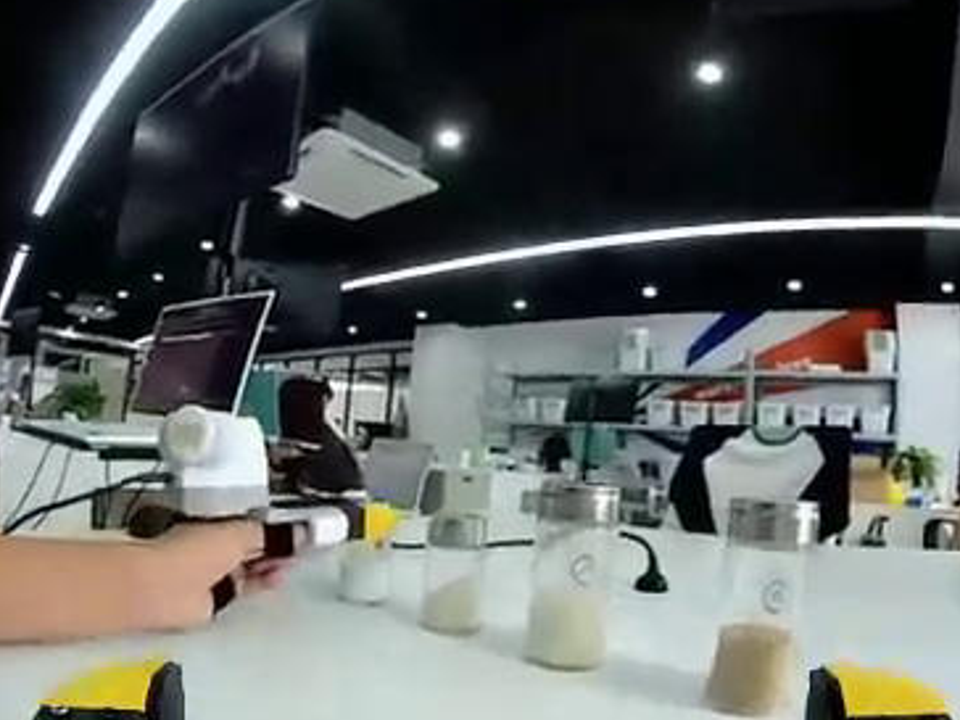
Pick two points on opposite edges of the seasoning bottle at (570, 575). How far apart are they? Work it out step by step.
Physical size: about 4.7 cm
Edges: (534, 572), (608, 579)
Size in pixels = sqrt((608 - 534)^2 + (579 - 572)^2) = 74 px
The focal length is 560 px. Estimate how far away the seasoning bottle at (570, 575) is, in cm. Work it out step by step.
Distance from the camera = focal length * physical size / size in pixels = 560 * 4.7 / 74 = 35.6 cm
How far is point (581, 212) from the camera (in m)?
4.251
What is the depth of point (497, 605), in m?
0.484
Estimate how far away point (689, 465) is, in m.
1.296
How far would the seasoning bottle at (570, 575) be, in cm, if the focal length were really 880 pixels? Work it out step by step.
Distance from the camera = focal length * physical size / size in pixels = 880 * 4.7 / 74 = 55.9 cm
